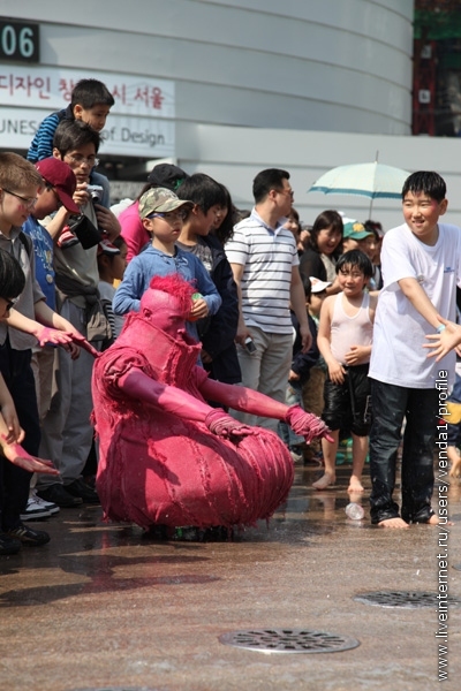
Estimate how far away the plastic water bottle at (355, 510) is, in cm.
1079.2
